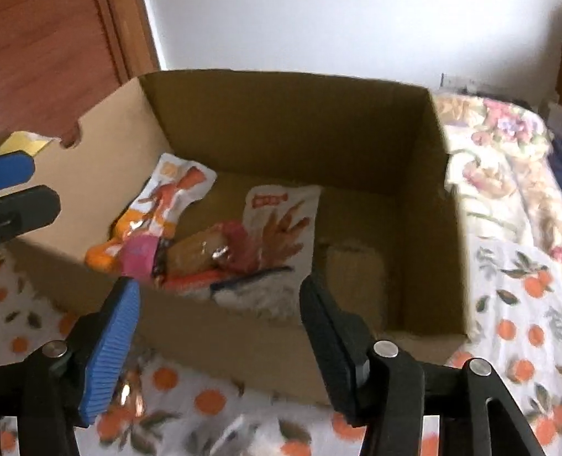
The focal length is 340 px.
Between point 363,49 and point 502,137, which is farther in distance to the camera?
point 363,49

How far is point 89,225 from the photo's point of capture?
0.282m

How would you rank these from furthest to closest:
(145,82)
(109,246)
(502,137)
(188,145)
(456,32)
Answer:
(456,32) → (502,137) → (188,145) → (145,82) → (109,246)

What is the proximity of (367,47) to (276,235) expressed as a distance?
1754 millimetres

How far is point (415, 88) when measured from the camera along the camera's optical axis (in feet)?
0.861

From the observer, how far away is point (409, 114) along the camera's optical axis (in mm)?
279

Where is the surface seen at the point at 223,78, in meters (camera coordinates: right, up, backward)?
(-0.053, 0.146, -0.306)

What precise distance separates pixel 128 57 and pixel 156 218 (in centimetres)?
98.6

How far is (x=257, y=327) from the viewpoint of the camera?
0.134m

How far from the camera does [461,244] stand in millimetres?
144

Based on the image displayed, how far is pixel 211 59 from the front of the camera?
76.18 inches

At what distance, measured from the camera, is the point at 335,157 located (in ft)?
1.093

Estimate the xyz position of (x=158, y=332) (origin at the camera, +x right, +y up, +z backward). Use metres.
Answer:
(-0.070, -0.063, -0.186)

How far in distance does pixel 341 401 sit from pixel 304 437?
15.4cm

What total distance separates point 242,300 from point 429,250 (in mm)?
136

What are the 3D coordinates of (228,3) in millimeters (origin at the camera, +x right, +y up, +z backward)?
(-255, 1293, -1635)

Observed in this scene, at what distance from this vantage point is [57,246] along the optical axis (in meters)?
0.249

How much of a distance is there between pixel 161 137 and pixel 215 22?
1785 mm

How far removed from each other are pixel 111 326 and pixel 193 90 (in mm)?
298

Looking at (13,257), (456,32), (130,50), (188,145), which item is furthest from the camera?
(456,32)

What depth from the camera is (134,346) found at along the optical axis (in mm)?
240

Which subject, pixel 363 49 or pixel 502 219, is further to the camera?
pixel 363 49
